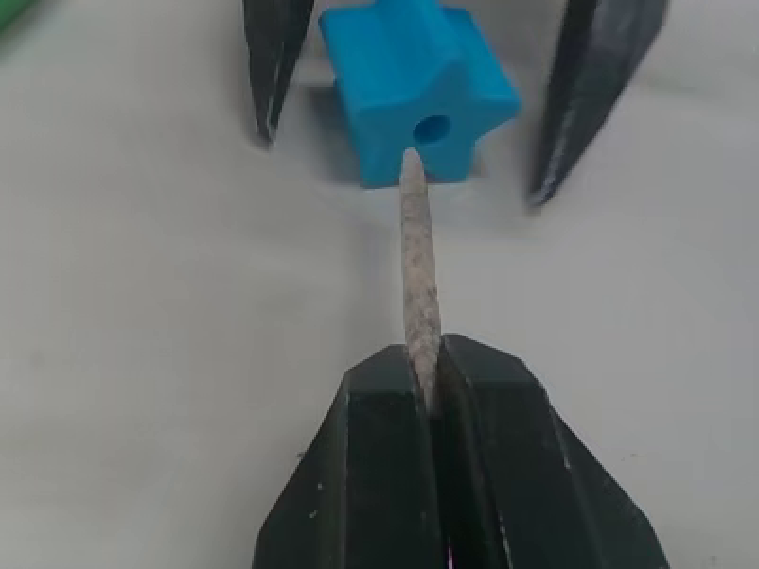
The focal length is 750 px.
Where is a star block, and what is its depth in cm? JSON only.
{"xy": [417, 101], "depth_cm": 13.2}
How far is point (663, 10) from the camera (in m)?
0.144
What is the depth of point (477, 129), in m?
0.141
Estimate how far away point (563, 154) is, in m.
0.143
